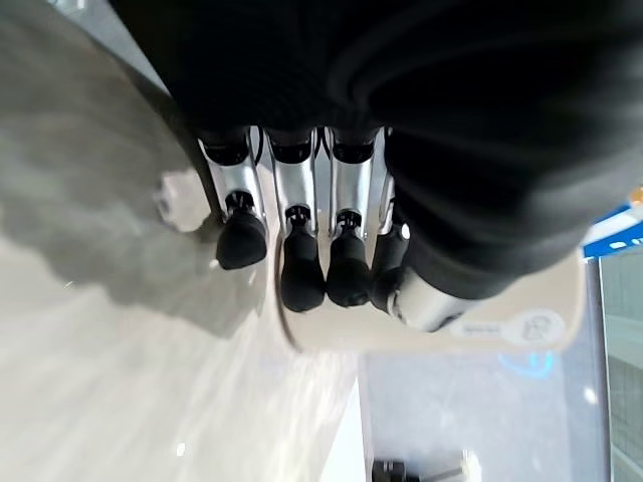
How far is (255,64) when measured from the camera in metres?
0.065

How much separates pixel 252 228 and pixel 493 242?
8.6cm

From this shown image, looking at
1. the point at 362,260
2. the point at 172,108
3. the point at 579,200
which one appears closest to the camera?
the point at 579,200

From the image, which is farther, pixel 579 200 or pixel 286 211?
pixel 286 211

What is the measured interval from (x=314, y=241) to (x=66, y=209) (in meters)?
0.095

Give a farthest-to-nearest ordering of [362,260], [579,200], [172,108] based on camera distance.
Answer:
[362,260], [172,108], [579,200]

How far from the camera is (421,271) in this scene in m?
0.084

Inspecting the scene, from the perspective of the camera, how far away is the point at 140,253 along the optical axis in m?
0.091

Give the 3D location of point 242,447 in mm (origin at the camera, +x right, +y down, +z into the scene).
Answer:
(-39, 85, 142)

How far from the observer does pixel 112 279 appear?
0.269 ft

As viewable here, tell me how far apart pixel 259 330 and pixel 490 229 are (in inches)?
5.18

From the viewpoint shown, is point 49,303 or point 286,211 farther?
point 286,211

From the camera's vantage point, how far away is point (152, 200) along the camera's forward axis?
0.097m

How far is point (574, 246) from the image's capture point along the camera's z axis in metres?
0.063

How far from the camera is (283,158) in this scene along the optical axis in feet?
0.406

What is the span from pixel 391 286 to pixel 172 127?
0.095 m

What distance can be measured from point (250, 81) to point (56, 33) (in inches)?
1.84

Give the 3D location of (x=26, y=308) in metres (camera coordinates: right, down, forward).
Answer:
(-0.061, 0.010, 0.062)

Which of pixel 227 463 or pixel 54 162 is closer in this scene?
pixel 54 162

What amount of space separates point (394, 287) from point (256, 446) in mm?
111

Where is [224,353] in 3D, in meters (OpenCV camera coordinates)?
(-0.044, 0.039, 0.132)

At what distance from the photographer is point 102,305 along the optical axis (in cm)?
7.9

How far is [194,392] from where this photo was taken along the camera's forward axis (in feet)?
0.365
